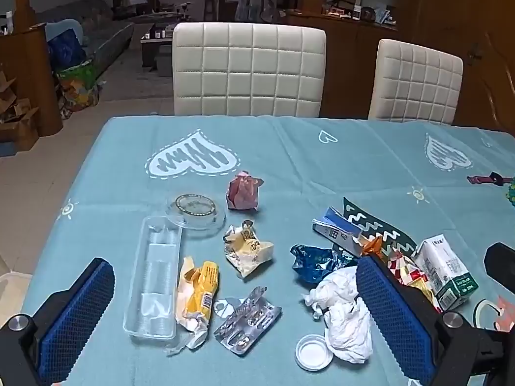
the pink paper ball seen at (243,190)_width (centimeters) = 4.3
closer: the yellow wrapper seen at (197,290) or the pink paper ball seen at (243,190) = yellow wrapper
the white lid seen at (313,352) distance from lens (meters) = 0.269
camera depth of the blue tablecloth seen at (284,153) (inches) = 22.8
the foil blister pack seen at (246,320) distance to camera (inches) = 11.8
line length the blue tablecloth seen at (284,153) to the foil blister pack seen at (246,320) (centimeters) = 35.1
